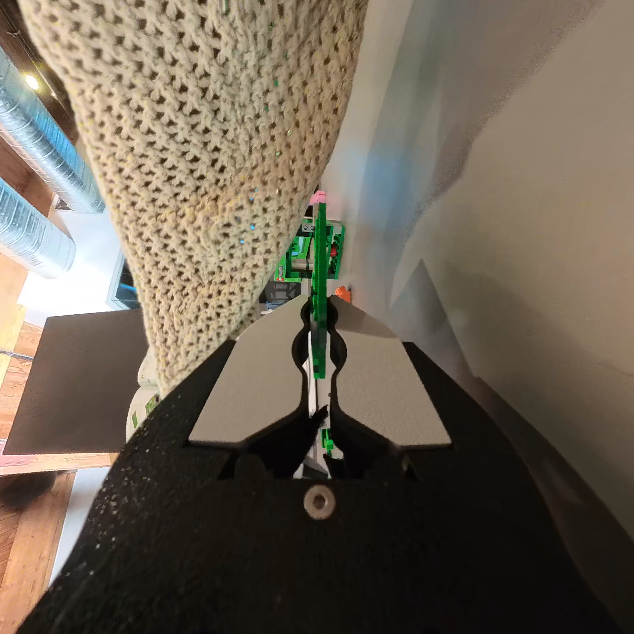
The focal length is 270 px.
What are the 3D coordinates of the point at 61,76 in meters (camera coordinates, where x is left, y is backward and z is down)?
(0.068, -0.070, -0.064)

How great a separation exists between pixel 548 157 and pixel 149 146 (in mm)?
118

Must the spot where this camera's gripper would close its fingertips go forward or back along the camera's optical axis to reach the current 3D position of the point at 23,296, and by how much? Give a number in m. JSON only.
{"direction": "forward", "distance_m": 2.356}

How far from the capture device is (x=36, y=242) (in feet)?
7.40

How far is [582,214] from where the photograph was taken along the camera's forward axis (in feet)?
0.23

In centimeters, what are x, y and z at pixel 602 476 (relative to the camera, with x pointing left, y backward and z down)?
(-6.8, -6.3, 3.8)

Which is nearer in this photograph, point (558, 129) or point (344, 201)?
point (558, 129)

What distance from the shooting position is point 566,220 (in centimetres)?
7.2

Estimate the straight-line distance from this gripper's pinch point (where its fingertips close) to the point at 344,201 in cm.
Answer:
20.5

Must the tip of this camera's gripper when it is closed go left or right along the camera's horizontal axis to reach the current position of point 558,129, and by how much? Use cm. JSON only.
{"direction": "right", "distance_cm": 6.7}

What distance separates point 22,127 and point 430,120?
3327 mm

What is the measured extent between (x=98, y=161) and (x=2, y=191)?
3.04m

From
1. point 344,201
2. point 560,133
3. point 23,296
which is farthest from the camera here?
point 23,296

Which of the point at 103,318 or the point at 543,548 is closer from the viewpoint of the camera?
the point at 543,548

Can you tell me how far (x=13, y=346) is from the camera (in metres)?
2.41

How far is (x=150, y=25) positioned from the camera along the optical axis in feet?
0.21

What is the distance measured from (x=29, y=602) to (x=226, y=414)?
4.77 meters

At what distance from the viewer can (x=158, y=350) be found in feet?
0.49

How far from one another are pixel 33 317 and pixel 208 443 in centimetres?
400.3

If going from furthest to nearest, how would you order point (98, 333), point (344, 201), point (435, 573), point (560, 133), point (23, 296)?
point (23, 296) > point (98, 333) > point (344, 201) > point (560, 133) > point (435, 573)

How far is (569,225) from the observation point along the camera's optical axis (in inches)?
2.82

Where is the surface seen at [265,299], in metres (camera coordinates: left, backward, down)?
(0.846, -4.412, -0.293)

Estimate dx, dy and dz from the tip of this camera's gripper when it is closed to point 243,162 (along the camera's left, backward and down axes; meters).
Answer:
(0.024, 0.058, -0.040)

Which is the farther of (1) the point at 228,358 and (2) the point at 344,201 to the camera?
(2) the point at 344,201

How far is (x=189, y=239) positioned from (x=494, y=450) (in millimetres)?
115

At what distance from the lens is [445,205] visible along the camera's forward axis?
0.406 feet

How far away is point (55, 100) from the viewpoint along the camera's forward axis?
116.17 inches
